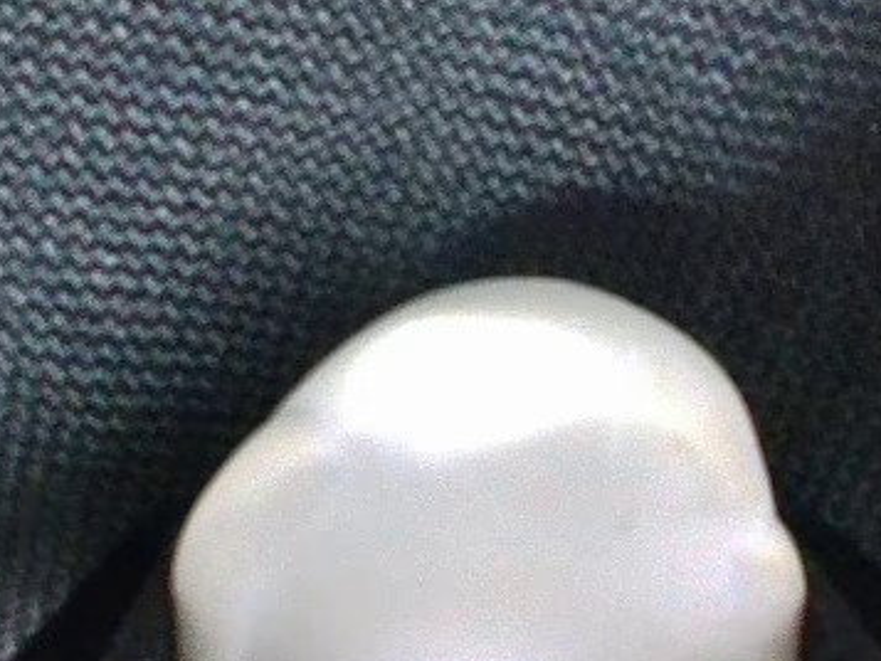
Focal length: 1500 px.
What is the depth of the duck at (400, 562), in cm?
10.0
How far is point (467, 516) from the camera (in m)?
0.097
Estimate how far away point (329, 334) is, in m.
0.123
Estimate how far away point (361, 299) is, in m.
0.122
